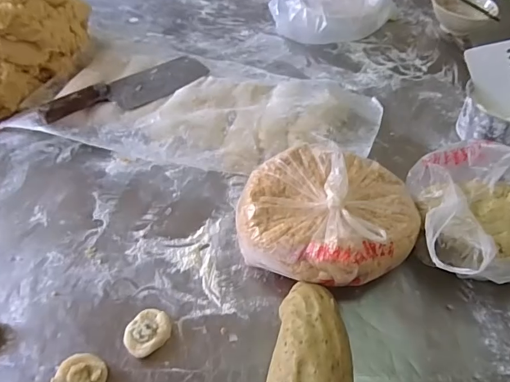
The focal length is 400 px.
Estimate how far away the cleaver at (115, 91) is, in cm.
69.9
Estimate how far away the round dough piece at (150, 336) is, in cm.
47.7
